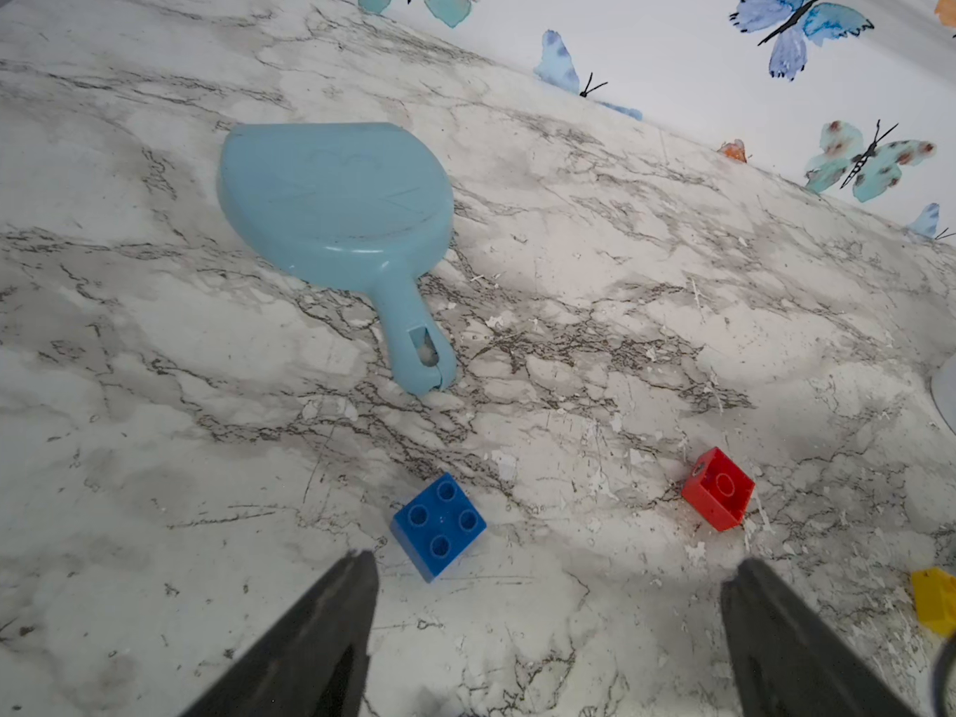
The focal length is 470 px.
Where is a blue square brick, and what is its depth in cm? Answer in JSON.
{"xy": [438, 525], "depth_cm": 21.6}
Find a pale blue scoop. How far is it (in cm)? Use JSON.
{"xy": [340, 207], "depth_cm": 28.3}
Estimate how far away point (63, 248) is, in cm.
23.8
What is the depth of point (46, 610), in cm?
17.1
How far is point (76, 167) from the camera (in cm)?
26.3
